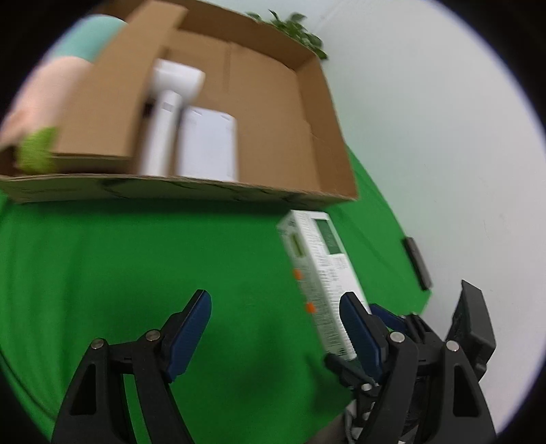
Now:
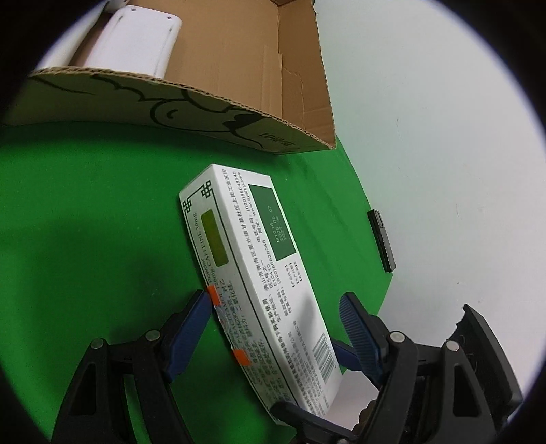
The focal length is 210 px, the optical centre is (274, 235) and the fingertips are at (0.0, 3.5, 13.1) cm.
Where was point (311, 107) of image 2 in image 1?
[337, 167]
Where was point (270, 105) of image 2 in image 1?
[308, 170]
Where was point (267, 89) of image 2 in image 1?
[303, 157]
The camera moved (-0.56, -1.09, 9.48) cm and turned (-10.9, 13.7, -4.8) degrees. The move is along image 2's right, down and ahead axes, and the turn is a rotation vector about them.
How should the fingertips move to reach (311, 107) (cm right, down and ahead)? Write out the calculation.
In image 1: (337, 167)
Lens distortion: too large to triangulate
Depth by eye ≈ 21.7 cm
Right of the camera ≈ 4.4 cm
Down from the camera ≈ -15.4 cm
From the fingertips = (right, down, depth) − fingertips = (4.4, -15.4, 21.7) − (0.0, 3.5, 13.1) = (4.4, -18.9, 8.6) cm
Between the fingers? no
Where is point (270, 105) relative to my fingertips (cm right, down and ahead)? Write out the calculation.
In image 1: (308, 170)
Lens distortion: too large to triangulate
Depth by eye ≈ 21.8 cm
Right of the camera ≈ -0.6 cm
Down from the camera ≈ -15.7 cm
From the fingertips = (right, down, depth) − fingertips = (-0.6, -15.7, 21.8) − (0.0, 3.5, 13.1) = (-0.6, -19.2, 8.7) cm
Between the fingers? no
